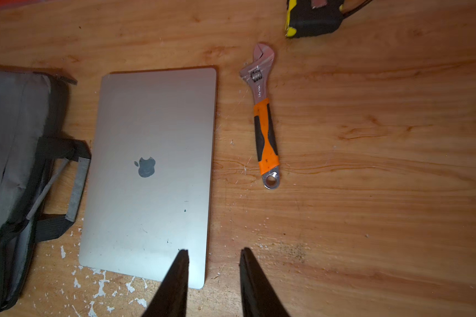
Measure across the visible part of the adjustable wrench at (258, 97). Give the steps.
Physical span ~ 19.2 cm
Edge pixels: (256, 44), (262, 183)
Apparent span = sqrt((262 - 256)**2 + (183 - 44)**2) = 139 px
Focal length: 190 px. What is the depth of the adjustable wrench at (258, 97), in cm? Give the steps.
Distance from the camera = focal length * physical span / apparent span = 190 * 19.2 / 139 = 26.2 cm
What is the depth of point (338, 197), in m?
0.240
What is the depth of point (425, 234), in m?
0.215
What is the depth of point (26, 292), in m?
0.335
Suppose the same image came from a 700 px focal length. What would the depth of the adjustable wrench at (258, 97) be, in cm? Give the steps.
Distance from the camera = focal length * physical span / apparent span = 700 * 19.2 / 139 = 96.7 cm
